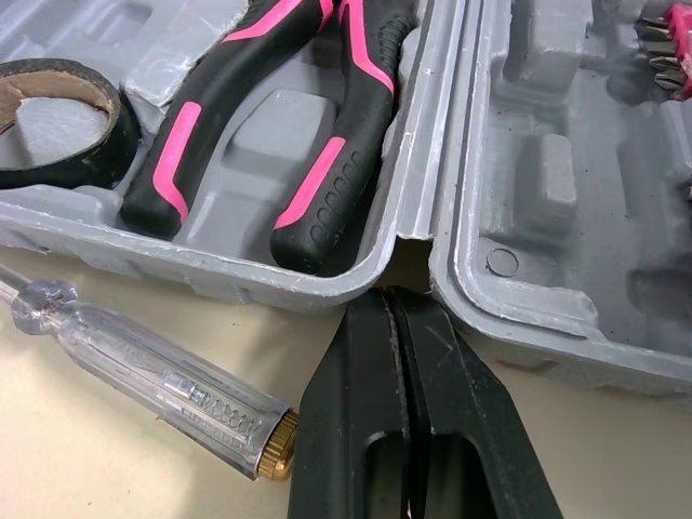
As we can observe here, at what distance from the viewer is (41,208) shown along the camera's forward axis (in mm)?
89

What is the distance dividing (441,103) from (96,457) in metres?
0.10

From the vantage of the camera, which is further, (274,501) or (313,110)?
(313,110)

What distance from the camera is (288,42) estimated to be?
0.12 m

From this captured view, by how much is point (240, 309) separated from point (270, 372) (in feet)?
0.05

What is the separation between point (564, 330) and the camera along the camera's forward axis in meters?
0.07

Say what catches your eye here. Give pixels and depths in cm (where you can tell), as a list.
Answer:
- open grey plastic tool case (541, 196): 10.0 cm
- clear-handled screwdriver (162, 372)
- black tape roll (66, 119): 10.9 cm

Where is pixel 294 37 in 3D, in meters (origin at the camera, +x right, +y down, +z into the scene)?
(-0.016, -0.065, 0.124)

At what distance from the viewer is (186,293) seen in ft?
0.32

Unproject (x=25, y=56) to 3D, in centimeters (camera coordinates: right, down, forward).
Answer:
(-9.4, -5.9, 12.3)

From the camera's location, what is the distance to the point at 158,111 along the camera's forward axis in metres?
0.11

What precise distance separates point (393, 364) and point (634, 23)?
0.15 m

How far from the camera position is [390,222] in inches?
3.17

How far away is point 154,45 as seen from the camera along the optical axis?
116 millimetres

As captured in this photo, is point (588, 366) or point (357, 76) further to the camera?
point (357, 76)

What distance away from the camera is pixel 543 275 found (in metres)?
0.10

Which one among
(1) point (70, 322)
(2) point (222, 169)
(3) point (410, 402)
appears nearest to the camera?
(3) point (410, 402)

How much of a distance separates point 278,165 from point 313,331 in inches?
1.68
